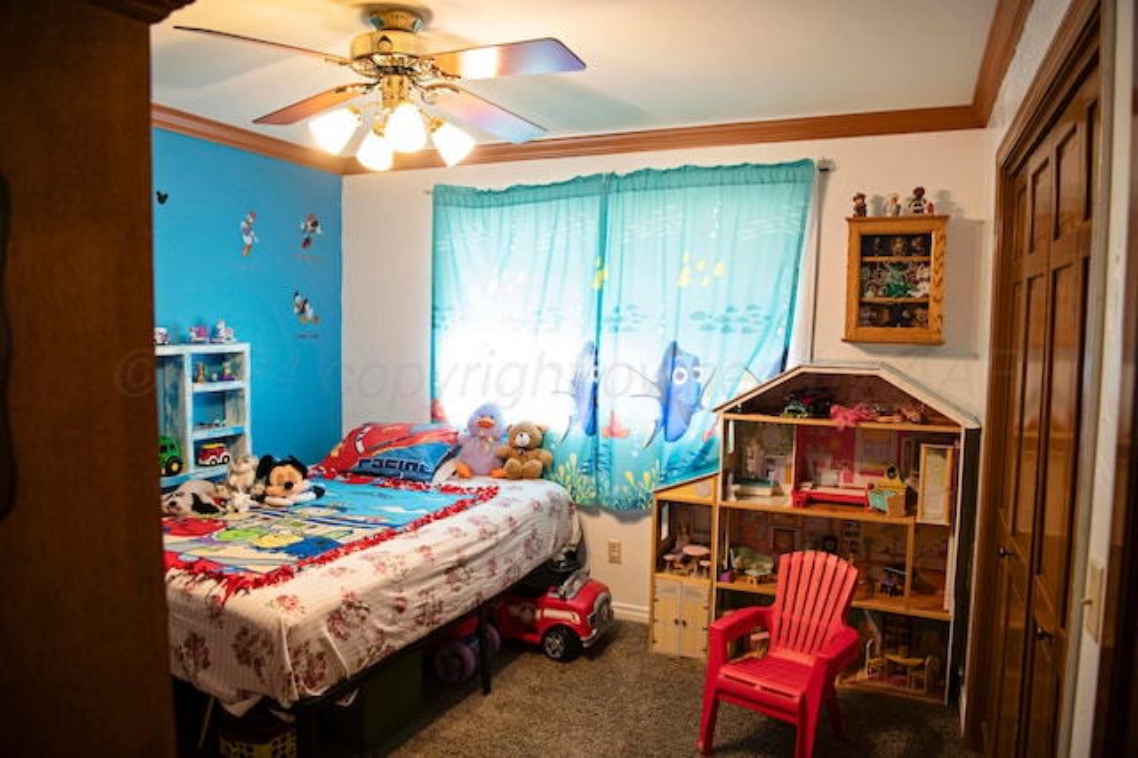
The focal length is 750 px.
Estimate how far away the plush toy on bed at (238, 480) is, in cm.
331.7
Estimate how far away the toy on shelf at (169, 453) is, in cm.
335.7
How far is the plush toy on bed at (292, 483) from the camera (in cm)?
332.2
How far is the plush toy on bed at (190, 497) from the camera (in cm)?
309.0
